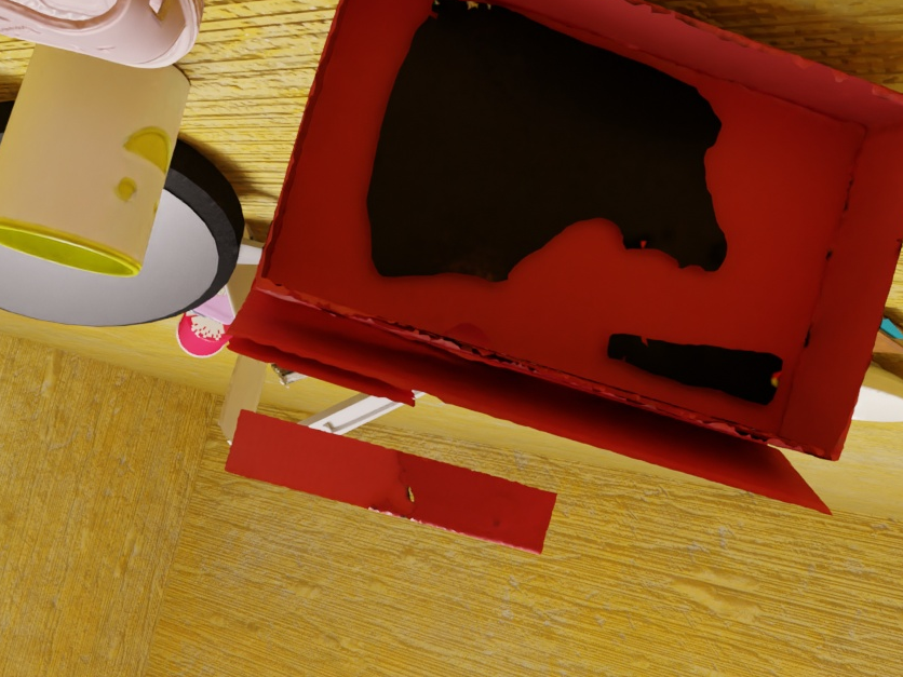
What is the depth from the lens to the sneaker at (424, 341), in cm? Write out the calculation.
Edges: (329, 319), (538, 372)
Actual span across the view ≈ 19.7 cm
Span in pixels = sqrt((538 - 329)^2 + (372 - 319)^2) = 216 px
Focal length ≈ 990 px
Depth = focal length * actual span / span in pixels = 990 * 19.7 / 216 = 90.3 cm
